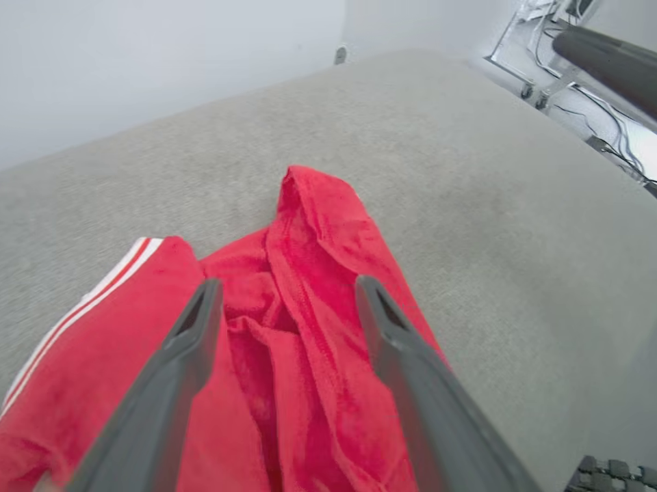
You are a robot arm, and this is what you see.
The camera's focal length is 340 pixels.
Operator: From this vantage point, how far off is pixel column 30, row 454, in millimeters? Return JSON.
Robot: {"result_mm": 135}
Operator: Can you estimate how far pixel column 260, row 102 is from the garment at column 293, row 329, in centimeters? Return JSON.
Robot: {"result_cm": 30.5}
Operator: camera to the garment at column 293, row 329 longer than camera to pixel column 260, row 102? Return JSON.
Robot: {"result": false}
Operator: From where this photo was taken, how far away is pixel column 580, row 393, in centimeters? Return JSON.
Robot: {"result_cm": 30.1}
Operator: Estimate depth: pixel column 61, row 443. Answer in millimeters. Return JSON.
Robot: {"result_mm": 139}
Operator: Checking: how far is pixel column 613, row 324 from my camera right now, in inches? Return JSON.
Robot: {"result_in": 13.8}
